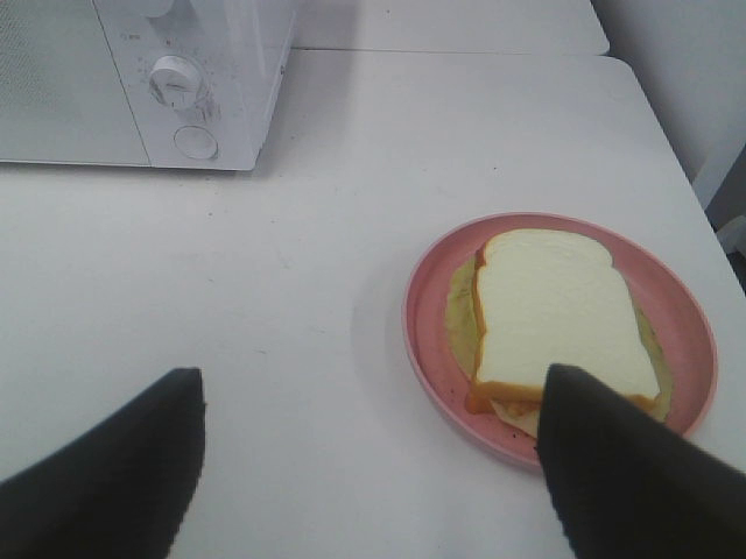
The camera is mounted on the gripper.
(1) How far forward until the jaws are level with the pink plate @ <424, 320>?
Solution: 27.3 centimeters
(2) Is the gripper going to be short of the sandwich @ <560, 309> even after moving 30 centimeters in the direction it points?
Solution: no
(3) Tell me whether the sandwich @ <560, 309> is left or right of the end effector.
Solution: right
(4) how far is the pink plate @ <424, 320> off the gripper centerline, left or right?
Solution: 4.4 centimeters right
